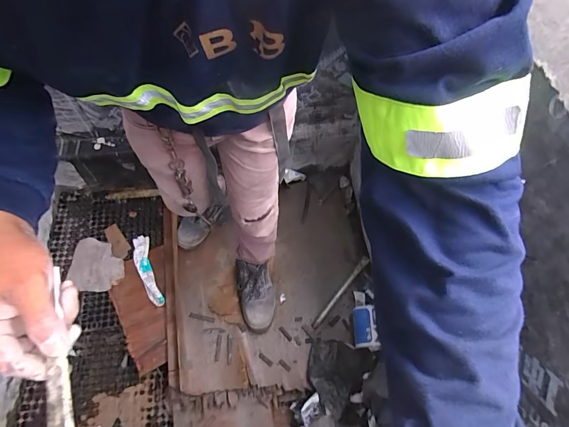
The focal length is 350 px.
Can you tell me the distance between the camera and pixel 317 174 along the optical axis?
4.804ft

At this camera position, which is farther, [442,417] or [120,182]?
[120,182]

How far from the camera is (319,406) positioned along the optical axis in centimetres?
108.0

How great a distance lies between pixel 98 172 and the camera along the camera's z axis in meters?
1.403

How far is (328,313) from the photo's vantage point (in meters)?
1.224

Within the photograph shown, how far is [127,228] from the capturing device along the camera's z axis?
4.565ft

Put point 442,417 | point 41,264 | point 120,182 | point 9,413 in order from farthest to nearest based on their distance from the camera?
point 120,182 → point 9,413 → point 41,264 → point 442,417

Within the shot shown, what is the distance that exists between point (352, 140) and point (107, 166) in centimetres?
97.2

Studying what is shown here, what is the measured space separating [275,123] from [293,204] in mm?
794

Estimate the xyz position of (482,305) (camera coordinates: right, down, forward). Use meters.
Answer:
(0.130, 0.060, 0.236)

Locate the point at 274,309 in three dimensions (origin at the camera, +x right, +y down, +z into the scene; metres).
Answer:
(-0.033, 0.331, 1.231)

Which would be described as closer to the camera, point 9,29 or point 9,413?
point 9,29

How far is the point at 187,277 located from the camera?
1.263m

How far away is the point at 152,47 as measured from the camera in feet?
0.881

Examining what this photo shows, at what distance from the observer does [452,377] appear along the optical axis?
0.234 meters

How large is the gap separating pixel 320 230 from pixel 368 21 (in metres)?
1.198

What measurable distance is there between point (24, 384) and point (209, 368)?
0.608 metres

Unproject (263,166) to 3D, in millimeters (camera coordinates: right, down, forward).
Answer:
(-42, -96, 725)

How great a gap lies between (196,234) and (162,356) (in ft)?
1.374

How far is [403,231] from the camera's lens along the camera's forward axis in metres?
0.259

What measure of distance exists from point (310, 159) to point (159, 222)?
66.3cm

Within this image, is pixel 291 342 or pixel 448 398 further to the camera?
pixel 291 342

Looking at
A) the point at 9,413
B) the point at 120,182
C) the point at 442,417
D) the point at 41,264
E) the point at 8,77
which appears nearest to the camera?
the point at 442,417
